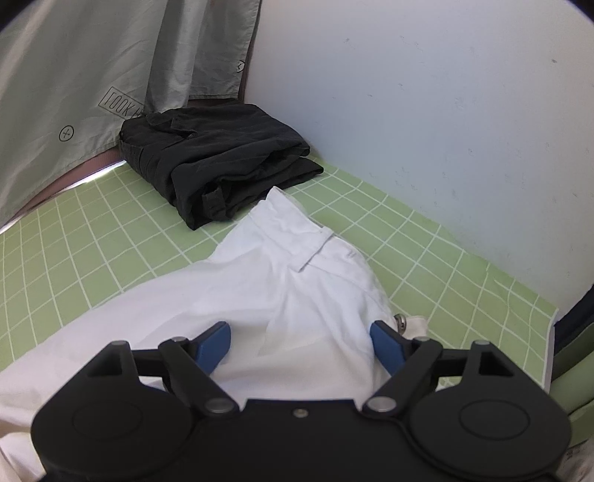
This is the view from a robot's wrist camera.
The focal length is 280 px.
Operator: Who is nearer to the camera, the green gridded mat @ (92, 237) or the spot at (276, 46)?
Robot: green gridded mat @ (92, 237)
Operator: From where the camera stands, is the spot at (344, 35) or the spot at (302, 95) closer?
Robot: spot at (344, 35)
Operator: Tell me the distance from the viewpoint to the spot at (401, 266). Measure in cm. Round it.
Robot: 30
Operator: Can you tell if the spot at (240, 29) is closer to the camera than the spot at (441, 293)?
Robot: No.
